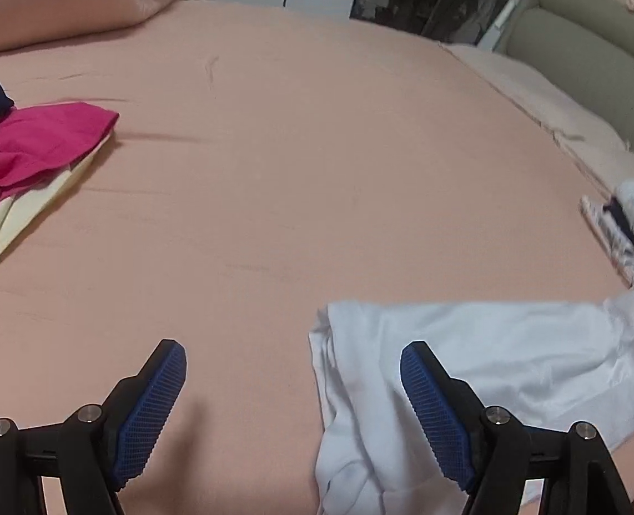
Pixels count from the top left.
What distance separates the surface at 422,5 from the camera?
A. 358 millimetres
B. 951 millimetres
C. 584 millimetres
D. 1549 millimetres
D
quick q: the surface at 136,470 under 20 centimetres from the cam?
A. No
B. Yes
B
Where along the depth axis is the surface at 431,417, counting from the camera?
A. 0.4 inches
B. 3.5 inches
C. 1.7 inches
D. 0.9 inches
B
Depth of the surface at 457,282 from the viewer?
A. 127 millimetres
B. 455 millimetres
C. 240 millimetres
C
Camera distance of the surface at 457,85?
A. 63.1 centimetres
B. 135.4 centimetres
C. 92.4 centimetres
A
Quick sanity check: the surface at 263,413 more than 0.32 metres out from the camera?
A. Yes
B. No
B
